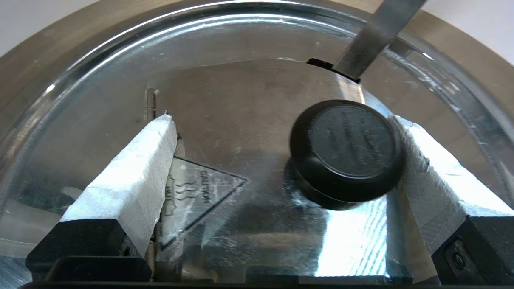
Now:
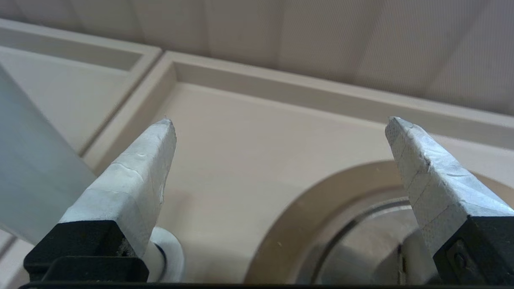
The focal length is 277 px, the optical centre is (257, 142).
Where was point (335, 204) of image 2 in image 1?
[95, 27]
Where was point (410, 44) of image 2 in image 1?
out of view
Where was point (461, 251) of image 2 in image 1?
on the gripper
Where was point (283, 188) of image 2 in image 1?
[32, 24]
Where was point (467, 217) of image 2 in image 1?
on the gripper
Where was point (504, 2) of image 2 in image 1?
out of view
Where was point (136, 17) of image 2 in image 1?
out of view
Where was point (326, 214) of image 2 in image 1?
[79, 39]
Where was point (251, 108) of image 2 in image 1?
out of view
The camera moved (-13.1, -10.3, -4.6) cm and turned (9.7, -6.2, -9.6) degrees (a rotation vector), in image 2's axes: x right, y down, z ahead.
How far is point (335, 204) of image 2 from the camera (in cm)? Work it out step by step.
Match in image 1: (95, 27)
Lens distortion: small
Corrected for the turn = (95, 27) rotated by (-9.7, 6.2, 9.6) degrees = (156, 63)
Disparity in x = 156 - 335 = -179 px
Pixels from centre = 156 - 257 = -101 px
Depth = (focal length · move right - pixels from centre · move ahead) / disparity = (277 · (-13.1) - (-101) · (-4.6)) / (-179) = (-3628.7 - 464.6) / (-179) = -4093.3 / (-179) = 22.9 cm
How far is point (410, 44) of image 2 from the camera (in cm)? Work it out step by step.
Match in image 1: out of view, so can't triangulate
Depth ≈ 25.1 cm
